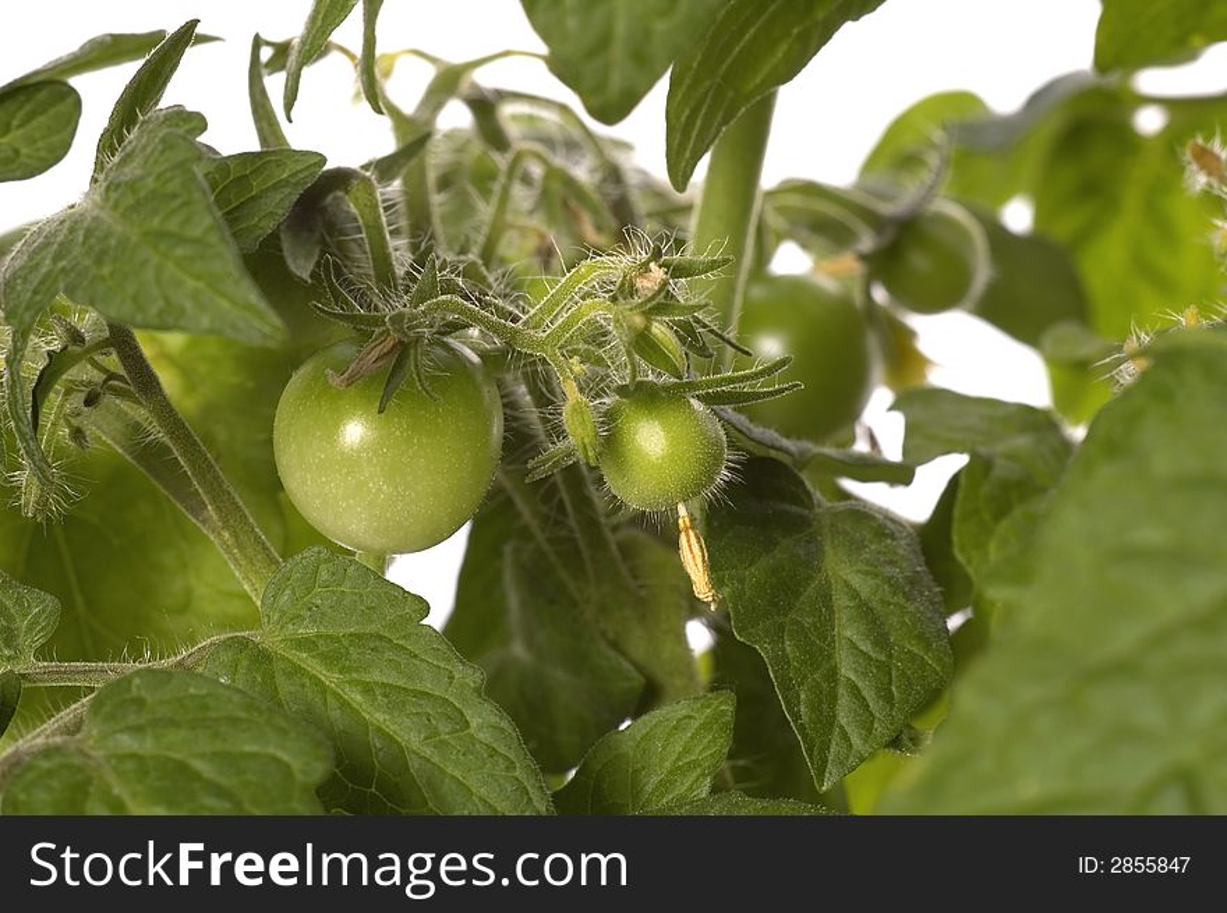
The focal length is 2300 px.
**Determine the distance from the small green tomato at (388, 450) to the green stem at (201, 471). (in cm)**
roughly 2.8 cm

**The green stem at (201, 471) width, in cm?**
Just about 0.3 cm.

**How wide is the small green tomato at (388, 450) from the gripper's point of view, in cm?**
Best guess: 2.5 cm.

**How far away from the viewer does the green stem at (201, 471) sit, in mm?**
It's about 270 mm away.

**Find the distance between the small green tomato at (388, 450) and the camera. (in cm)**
Its depth is about 25.6 cm.

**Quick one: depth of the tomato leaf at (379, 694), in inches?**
The camera is 9.7 in from the tomato leaf at (379, 694).

